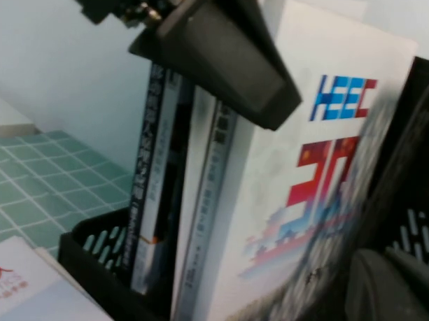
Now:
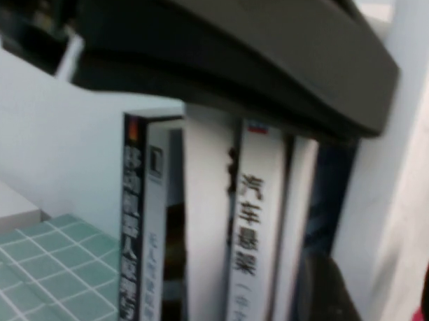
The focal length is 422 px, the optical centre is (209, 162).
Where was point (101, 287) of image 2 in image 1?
[93, 187]
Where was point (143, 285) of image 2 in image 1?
[155, 153]
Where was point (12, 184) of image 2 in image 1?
[7, 100]
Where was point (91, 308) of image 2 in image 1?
[86, 201]
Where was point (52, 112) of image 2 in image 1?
[54, 38]
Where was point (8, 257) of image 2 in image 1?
[13, 156]
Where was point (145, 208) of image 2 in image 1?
[163, 104]
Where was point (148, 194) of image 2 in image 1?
[166, 96]
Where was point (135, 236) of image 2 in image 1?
[153, 122]
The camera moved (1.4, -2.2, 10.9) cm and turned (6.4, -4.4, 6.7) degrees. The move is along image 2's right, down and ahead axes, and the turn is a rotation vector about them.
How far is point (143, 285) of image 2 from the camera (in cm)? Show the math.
Same point in image 1: (155, 153)
Lens distortion: small
Without the rotation = (155, 153) rotated by (-6.4, 4.4, -6.7) degrees = (190, 205)
Shift in y = 205 - 285 = -80 px
Pixels from centre = 205 - 162 = 43 px
Depth = (focal length * move down - pixels from centre * move ahead) / shift = (422 * (-2.2) - 43 * 10.9) / (-80) = (-928.4 - 468.7) / (-80) = -1397.1 / (-80) = 17.5 cm
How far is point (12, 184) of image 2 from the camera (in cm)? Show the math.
Same point in image 1: (7, 100)
Lens distortion: small
Without the rotation = (7, 100) rotated by (-6.4, 4.4, -6.7) degrees = (44, 170)
Shift in x = 44 - 12 = 32 px
Pixels from centre = 44 - 209 = -165 px
Depth = (focal length * move right - pixels from centre * move ahead) / shift = (422 * 1.4 - (-165) * 10.9) / 32 = (590.8 - (-1798.5)) / 32 = 2389.3 / 32 = 74.7 cm
